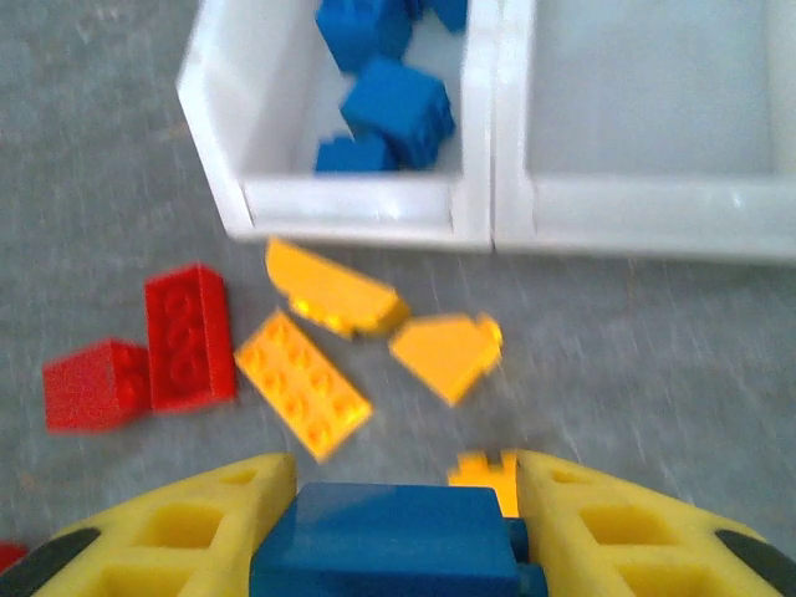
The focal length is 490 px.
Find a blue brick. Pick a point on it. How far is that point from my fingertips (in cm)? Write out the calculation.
Where the fingertips would meet: at (405, 477), depth ≈ 9.3 cm
Blue brick: at (397, 536), depth ≈ 7.2 cm
Ahead = object depth - fingertip depth = 7.2 - 9.3 = -2.1 cm
Right of the fingertips ≈ -0.1 cm
Down from the fingertips ≈ 0.1 cm
Straight-line distance = sqrt(ahead^2 + right^2 + down^2) = sqrt((-2.1)^2 + (-0.1)^2 + 0.1^2) = 2.1 cm
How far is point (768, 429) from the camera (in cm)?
17.9
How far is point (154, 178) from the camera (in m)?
0.281
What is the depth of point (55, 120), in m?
0.314
